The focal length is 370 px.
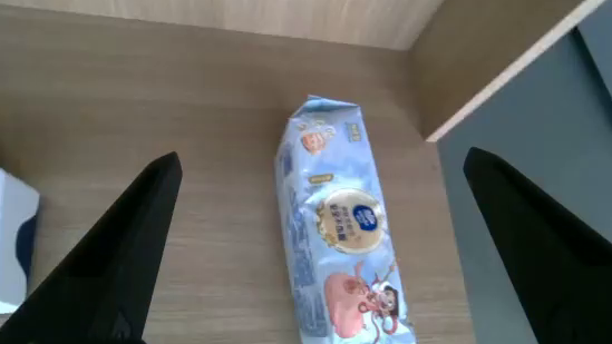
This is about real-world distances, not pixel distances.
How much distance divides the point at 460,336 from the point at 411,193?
0.534ft

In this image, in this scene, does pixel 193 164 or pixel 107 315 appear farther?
pixel 193 164

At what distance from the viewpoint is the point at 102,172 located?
0.361 meters

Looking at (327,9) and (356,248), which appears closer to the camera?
(356,248)

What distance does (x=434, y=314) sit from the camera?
383 millimetres

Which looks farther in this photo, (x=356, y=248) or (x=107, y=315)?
(x=356, y=248)

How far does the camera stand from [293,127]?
333mm

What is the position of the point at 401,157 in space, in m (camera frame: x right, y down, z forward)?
(0.119, -0.018, 0.459)

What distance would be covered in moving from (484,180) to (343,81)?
0.395 metres

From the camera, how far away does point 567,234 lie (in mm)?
83

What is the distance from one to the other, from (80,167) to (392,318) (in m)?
0.328

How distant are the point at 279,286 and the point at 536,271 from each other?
0.294m

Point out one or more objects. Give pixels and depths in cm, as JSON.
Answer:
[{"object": "blue packet", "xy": [345, 243], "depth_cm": 30.1}]

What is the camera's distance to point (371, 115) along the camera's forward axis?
476 mm

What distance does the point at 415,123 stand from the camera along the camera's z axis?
486 mm

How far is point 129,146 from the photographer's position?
1.248 ft

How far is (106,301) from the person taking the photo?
0.068 m

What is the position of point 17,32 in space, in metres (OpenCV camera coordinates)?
(-0.330, -0.159, 0.404)
